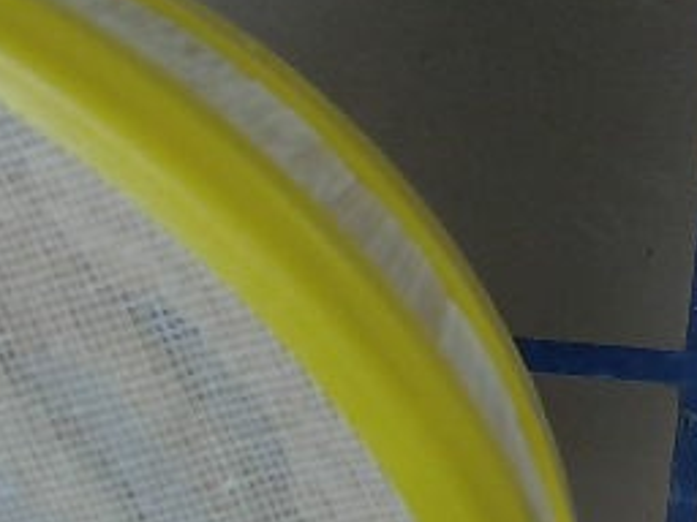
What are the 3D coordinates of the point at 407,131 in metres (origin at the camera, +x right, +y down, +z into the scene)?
(0.017, -0.036, 0.359)

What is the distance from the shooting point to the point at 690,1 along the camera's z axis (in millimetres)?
348

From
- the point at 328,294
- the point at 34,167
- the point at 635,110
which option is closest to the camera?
the point at 328,294

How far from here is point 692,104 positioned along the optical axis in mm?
351

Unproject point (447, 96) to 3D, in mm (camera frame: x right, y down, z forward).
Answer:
(28, -46, 357)

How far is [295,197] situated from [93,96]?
20 millimetres

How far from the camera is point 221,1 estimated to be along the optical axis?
362 mm

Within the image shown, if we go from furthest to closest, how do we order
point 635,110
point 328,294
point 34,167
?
1. point 635,110
2. point 34,167
3. point 328,294

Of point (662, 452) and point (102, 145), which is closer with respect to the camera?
point (102, 145)

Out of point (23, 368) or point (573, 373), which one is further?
point (573, 373)

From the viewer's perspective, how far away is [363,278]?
11.8 centimetres

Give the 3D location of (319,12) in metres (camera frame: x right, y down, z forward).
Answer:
(-0.007, -0.069, 0.359)

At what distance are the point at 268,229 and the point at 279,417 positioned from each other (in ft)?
0.116

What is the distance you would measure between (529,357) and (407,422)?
0.254m

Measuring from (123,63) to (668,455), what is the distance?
0.280 m

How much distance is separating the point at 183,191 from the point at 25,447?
5.3 centimetres

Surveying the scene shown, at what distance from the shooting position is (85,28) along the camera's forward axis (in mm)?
120

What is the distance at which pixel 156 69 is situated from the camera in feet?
0.396

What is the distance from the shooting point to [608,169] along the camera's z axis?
1.164 ft

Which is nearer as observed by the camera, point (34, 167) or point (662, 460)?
point (34, 167)

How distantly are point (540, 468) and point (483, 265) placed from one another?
0.738ft

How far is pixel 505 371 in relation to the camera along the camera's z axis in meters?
0.150

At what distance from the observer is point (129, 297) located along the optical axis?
144 mm
